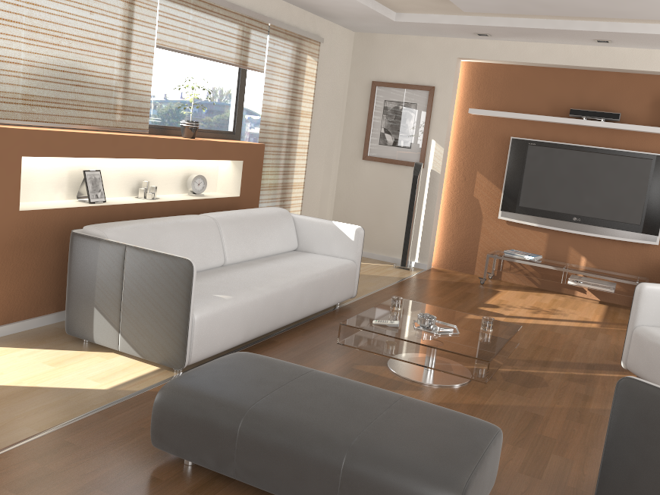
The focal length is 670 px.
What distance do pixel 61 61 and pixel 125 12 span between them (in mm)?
635

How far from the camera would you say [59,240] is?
4.23 meters

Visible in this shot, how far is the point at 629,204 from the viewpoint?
21.7 ft

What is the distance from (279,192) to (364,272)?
1200 millimetres

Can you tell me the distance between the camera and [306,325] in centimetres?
486

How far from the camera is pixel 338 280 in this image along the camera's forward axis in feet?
17.0

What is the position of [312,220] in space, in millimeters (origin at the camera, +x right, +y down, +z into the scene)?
(-149, -223, 5635)

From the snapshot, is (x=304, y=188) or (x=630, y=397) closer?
(x=630, y=397)

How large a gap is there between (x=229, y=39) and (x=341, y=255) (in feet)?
6.55

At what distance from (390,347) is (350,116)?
13.9 feet

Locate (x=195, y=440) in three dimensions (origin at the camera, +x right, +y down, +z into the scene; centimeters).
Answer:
(-52, 75, 262)

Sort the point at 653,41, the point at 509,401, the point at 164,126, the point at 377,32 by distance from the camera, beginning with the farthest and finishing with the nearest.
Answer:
the point at 377,32 > the point at 653,41 > the point at 164,126 > the point at 509,401

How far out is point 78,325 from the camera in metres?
3.92

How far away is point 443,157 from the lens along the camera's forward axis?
7.26m

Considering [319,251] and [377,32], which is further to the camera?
[377,32]

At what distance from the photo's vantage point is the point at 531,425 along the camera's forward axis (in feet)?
11.7

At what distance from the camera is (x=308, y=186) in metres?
7.23

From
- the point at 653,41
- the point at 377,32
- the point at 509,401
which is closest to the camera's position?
the point at 509,401

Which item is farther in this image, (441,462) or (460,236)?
(460,236)

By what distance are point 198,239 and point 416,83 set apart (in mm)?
3736

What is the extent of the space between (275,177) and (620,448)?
4616 millimetres

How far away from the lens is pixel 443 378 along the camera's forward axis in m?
4.08

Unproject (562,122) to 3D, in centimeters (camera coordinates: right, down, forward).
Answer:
(234, -126, 671)
